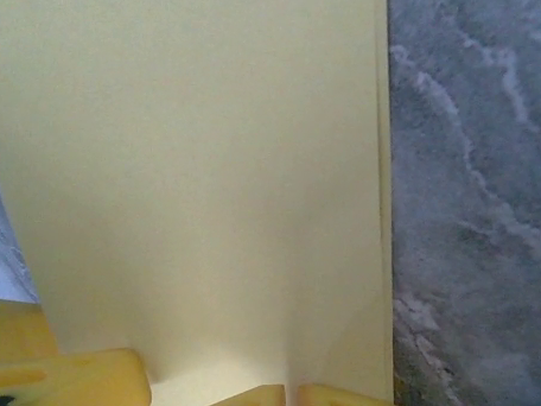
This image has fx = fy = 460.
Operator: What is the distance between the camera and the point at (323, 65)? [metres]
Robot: ~0.062 meters.
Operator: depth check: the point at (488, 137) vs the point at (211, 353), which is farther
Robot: The point at (211, 353).
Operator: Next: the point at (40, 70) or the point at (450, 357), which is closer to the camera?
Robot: The point at (450, 357).
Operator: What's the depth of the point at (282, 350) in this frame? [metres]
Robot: ~0.087 meters.
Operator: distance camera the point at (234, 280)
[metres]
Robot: ~0.088 meters.
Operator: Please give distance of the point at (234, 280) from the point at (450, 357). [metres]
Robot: ~0.041 meters.
